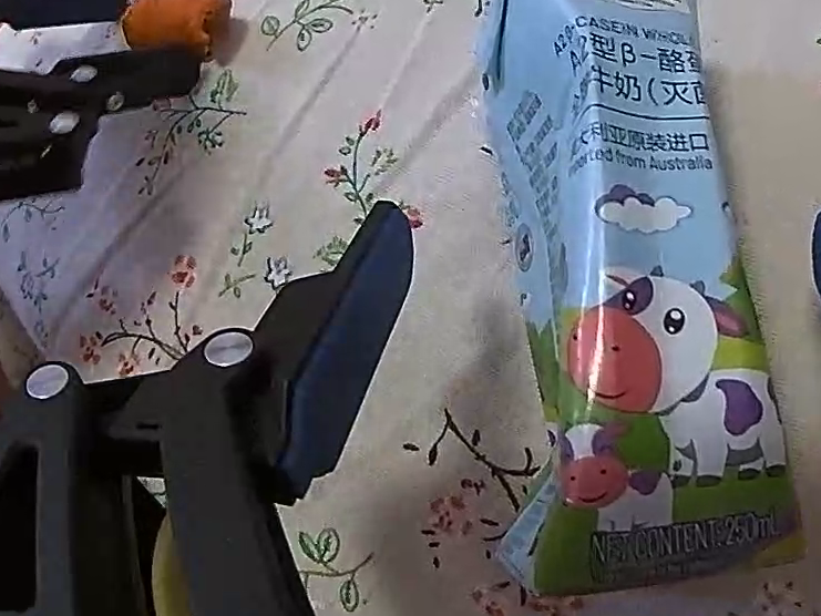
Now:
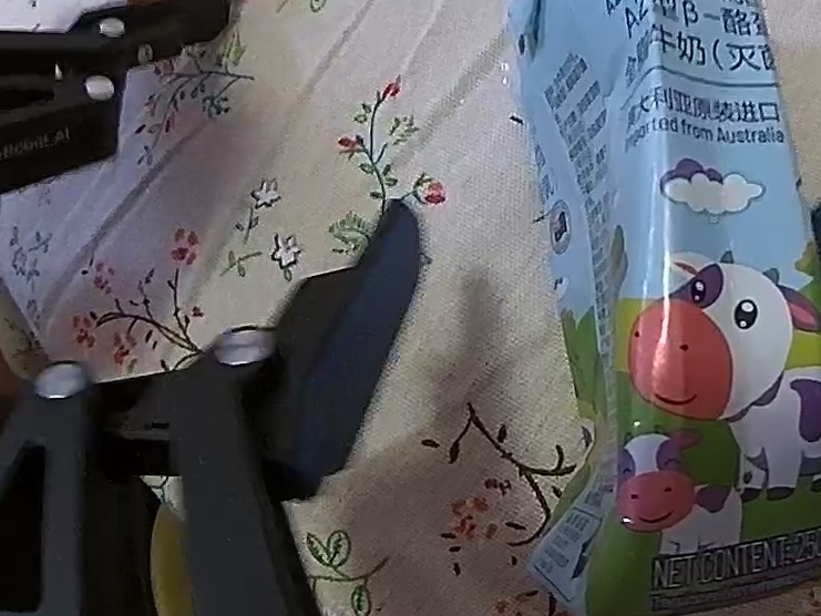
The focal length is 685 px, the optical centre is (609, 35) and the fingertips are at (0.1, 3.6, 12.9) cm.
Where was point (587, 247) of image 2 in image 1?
[546, 265]
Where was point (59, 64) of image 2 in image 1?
[34, 101]
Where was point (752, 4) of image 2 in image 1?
[688, 44]
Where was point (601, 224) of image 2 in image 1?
[555, 243]
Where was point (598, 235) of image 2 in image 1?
[553, 254]
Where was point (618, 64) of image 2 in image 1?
[566, 101]
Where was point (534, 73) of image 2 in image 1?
[498, 108]
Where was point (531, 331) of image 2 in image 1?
[501, 342]
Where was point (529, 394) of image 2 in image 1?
[500, 401]
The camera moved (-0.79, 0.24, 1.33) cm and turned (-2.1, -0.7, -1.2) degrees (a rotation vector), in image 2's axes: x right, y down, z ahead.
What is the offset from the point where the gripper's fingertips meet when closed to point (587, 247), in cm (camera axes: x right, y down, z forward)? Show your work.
Same point in image 1: (546, 265)
Lens distortion: too large to triangulate
Depth by eye ≈ 11.8 cm
Right of the camera = (x − centre x) × depth / focal length = (587 − 609) × 11.8 / 685 = -0.4 cm
Down from the camera = (y − centre y) × depth / focal length = (247 − 35) × 11.8 / 685 = 3.7 cm
Offset = (right, down, depth) − fingertips = (-0.4, 3.7, 11.8) − (0.1, 3.6, 12.9) = (-0.5, 0.1, -1.1) cm
Would closing now pinch that exact spot? yes
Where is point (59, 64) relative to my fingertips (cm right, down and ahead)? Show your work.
Same point in image 1: (34, 101)
Lens distortion: too large to triangulate
Depth by eye ≈ 12.3 cm
Right of the camera ≈ -13.0 cm
Down from the camera ≈ 0.7 cm
Offset = (right, down, depth) − fingertips = (-13.0, 0.7, 12.3) − (0.1, 3.6, 12.9) = (-13.1, -2.9, -0.6) cm
Would closing now pinch that exact spot? no
